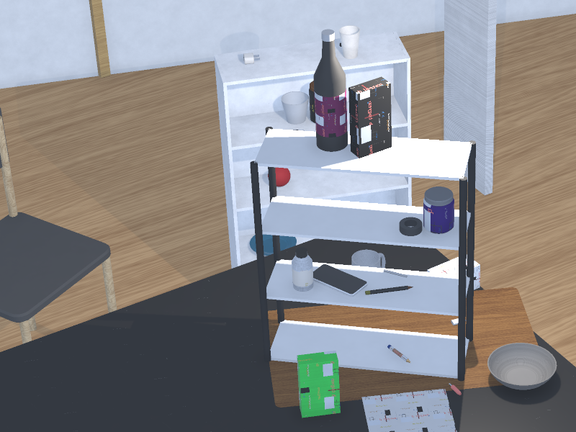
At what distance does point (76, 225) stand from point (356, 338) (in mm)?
2042

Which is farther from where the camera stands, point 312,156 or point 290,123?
point 290,123

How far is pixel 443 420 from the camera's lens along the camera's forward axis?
4074 mm

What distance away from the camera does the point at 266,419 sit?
410.9 centimetres

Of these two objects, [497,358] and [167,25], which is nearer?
[497,358]

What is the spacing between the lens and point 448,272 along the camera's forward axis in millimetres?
4459

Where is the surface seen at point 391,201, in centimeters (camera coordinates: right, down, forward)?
(34.9, -4.7, 563.5)

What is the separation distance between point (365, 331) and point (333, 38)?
0.880 metres

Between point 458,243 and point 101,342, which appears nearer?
point 458,243

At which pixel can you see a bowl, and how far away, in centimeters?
(522,365), 422.8 centimeters

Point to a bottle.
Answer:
(330, 99)

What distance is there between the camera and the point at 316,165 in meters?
3.953

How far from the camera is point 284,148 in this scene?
4027 mm

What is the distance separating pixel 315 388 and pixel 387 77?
1.591 meters

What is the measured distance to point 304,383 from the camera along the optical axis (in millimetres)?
4049

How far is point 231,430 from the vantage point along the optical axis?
13.384 feet

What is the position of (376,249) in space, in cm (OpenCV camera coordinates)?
(24.8, 9.4, 470.0)

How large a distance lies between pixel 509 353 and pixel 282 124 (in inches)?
53.50

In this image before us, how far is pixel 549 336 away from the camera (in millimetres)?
5447
